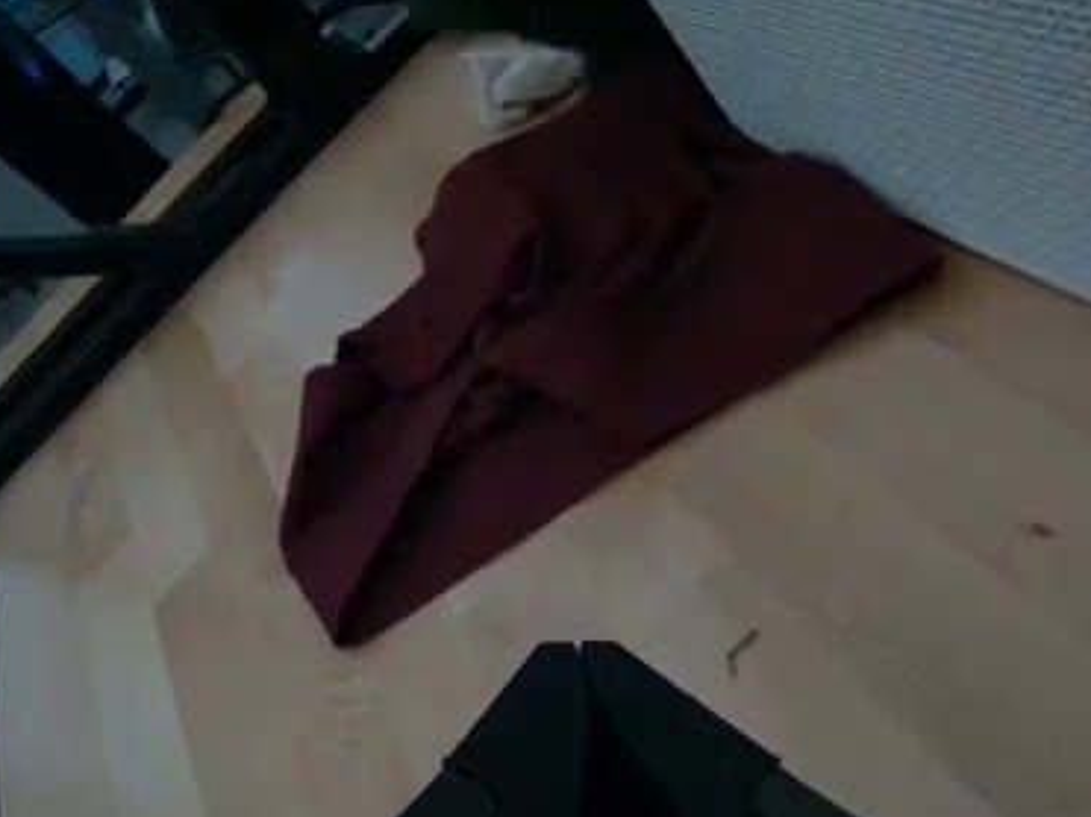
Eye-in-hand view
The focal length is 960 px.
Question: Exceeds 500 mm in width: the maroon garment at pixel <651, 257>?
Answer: no

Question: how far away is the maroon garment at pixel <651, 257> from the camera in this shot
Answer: 13.6 in.

